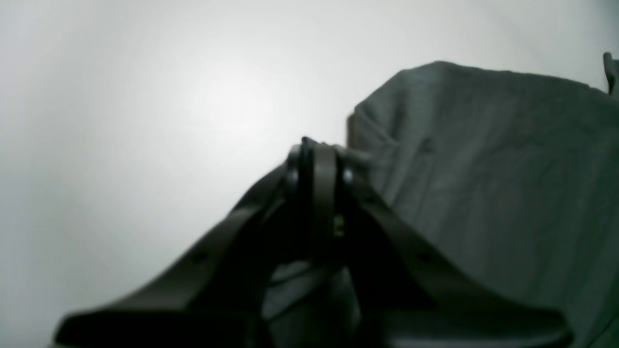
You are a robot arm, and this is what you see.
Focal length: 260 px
(1) If you stretched a string from point column 71, row 50 straight to point column 81, row 109, how long would it be? Give it in cm. A rough figure will do.
Solution: 3 centimeters
(2) Please report the distance between the lens and point column 102, row 268.
a. 22 centimeters b. 7 centimeters c. 12 centimeters
Solution: c. 12 centimeters
(3) If you measured straight from point column 287, row 90 to point column 339, row 174 with a ruler, what would you get?
a. 4 centimeters b. 14 centimeters c. 8 centimeters
Solution: c. 8 centimeters
(4) I need to know if point column 88, row 281 is closer than 5 centimeters to the camera.
a. Yes b. No
Solution: b. No
(5) i need the depth for point column 81, row 109
a. 46 centimeters b. 24 centimeters c. 12 centimeters
Solution: c. 12 centimeters
(6) Of point column 339, row 174 and point column 287, row 90, which sits deeper in the scene?
a. point column 339, row 174 b. point column 287, row 90
Solution: b. point column 287, row 90
(7) What's the distance to point column 71, row 50 from the camera position?
a. 12 centimeters b. 8 centimeters
Solution: a. 12 centimeters
(8) Roughly how far is point column 89, row 94 from point column 88, row 281 in the actual scene?
a. 5 centimeters b. 9 centimeters c. 3 centimeters
Solution: b. 9 centimeters
